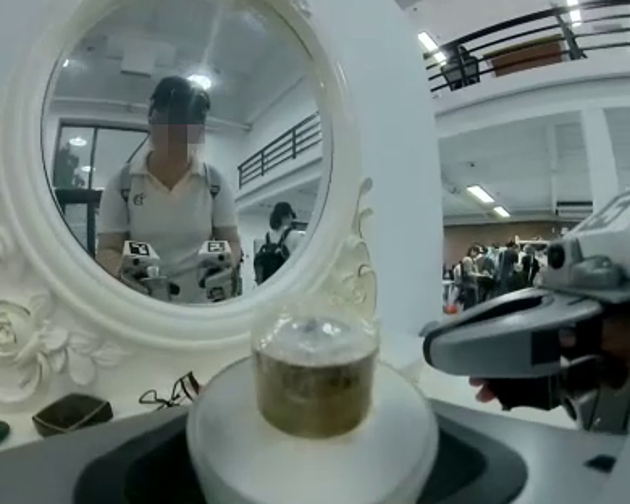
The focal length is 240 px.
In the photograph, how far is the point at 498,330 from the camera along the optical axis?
111mm

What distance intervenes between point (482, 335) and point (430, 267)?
0.701m

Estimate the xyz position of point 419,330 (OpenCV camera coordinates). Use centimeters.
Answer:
(33.0, 24.1, 71.1)

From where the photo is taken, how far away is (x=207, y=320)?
0.885 ft

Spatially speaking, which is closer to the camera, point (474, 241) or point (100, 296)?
point (100, 296)

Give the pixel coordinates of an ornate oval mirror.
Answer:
(183, 139)

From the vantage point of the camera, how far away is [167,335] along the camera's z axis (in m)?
0.237

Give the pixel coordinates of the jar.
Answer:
[312, 446]

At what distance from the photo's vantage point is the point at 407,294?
2.102 ft

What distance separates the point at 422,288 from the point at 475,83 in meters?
2.420

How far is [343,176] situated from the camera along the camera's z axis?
454 mm

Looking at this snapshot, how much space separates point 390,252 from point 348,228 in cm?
17.4

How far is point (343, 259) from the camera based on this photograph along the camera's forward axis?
1.432 ft

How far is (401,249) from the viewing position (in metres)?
0.611

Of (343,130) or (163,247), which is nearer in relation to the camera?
(163,247)

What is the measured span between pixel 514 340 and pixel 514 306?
5.3 centimetres

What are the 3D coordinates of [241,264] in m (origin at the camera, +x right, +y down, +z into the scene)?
(-0.106, 0.017, 0.341)

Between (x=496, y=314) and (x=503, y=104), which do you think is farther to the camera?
(x=503, y=104)

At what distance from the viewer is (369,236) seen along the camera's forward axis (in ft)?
1.628
